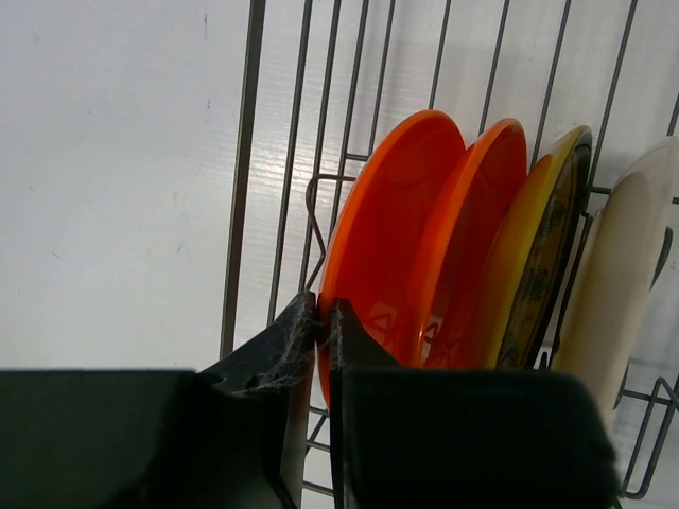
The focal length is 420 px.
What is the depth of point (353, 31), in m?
0.26
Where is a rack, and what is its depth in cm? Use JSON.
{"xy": [245, 158], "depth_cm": 28.5}
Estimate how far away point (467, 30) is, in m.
0.24
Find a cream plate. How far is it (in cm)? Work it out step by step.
Position in the image: (626, 266)
Edge pixels: (583, 267), (651, 287)
Size in the image = √((651 − 583)² + (287 − 267)²) = 71 px
Physical size ≈ 2.2 cm
Distance = focal length × physical size / size in the image = 420 × 2.2 / 71 = 13.0 cm
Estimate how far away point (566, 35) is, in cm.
23.0
